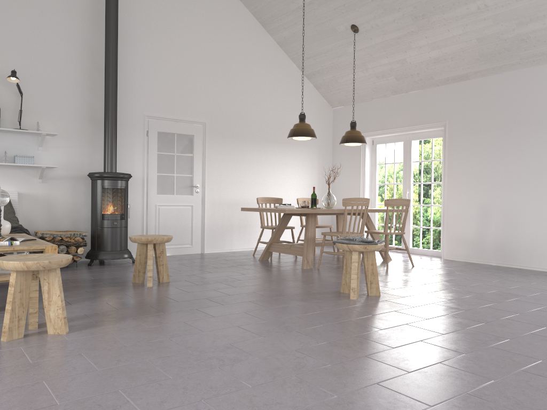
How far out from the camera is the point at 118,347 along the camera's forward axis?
2723 mm

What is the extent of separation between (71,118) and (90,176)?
0.89 meters

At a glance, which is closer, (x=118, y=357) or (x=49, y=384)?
(x=49, y=384)

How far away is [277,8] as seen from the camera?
7557 mm

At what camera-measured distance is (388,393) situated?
211 centimetres

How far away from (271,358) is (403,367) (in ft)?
2.26

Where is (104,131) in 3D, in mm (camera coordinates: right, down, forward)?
(-2193, -963, 6164)

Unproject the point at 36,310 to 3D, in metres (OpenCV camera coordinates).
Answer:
(-1.53, 0.68, 3.05)

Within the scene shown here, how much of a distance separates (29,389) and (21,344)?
74 cm

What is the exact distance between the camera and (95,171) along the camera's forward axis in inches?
255

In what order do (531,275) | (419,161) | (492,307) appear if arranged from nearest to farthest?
(492,307) → (531,275) → (419,161)

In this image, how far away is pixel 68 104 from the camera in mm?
6254

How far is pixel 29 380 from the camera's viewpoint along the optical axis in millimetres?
2212

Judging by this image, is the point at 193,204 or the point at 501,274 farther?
the point at 193,204

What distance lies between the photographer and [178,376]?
2.29 metres

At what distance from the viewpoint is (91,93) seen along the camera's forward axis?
6.43m

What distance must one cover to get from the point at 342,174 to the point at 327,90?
157 cm

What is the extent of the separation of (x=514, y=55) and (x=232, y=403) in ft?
19.6

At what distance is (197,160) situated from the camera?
741cm

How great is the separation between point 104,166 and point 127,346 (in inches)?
154

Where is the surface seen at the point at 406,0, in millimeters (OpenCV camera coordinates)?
(1748, -2697, 6237)

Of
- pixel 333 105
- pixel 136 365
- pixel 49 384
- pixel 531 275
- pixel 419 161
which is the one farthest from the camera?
pixel 333 105
